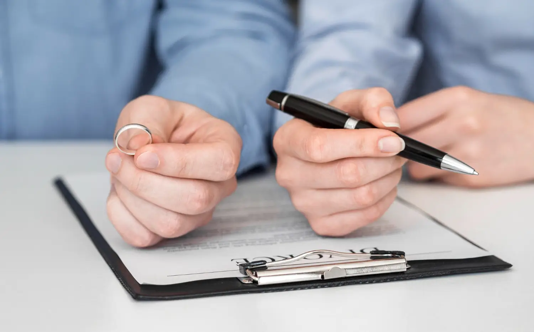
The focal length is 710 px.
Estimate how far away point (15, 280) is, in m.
0.397
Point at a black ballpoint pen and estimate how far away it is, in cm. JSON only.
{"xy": [350, 122], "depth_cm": 44.9}
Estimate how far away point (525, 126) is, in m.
0.551
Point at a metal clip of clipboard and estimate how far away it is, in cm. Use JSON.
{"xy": [324, 269], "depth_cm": 38.9}
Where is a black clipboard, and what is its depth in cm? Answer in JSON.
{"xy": [252, 289], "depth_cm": 37.9}
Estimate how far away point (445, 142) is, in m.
0.538
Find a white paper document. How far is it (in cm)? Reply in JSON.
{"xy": [261, 233], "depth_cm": 45.5}
